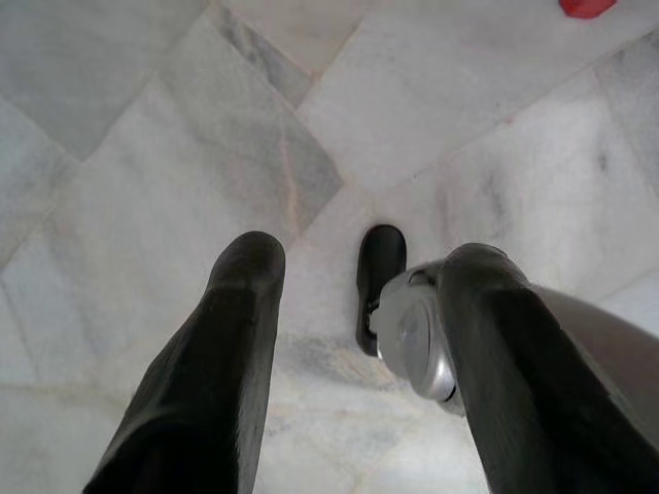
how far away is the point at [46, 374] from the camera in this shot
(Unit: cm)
65.6
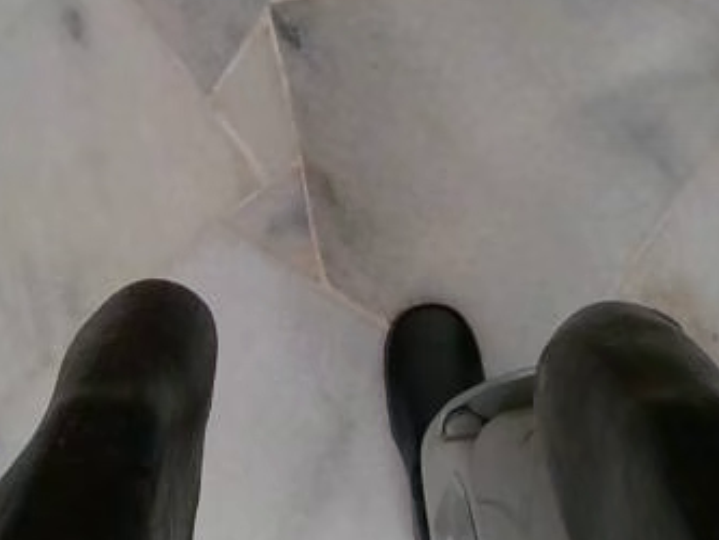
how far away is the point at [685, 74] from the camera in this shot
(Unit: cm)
64.3
